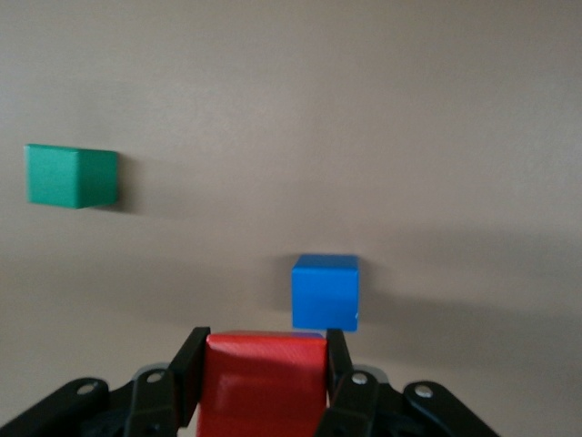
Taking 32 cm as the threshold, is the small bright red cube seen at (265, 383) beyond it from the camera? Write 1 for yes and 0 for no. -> 0
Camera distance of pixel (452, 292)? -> 29.3 cm
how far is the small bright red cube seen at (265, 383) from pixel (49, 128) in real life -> 33.2 cm
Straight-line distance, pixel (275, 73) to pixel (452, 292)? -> 23.5 cm
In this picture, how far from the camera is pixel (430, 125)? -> 27.7 cm
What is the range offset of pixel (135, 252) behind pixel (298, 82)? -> 4.8 cm
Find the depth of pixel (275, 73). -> 29.2 cm
